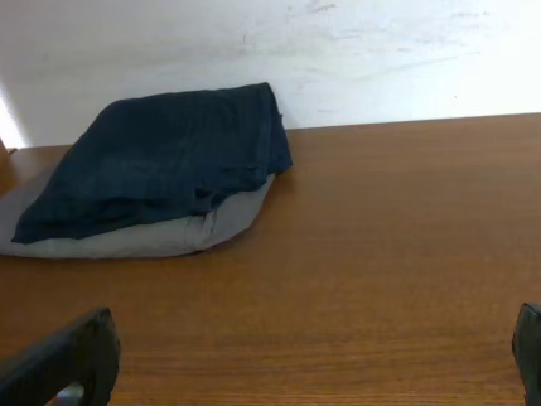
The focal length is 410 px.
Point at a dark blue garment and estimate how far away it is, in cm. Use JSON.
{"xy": [173, 150], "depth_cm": 46.7}
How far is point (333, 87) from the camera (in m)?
0.602
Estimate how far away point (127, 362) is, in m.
0.291
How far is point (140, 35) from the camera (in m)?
0.582
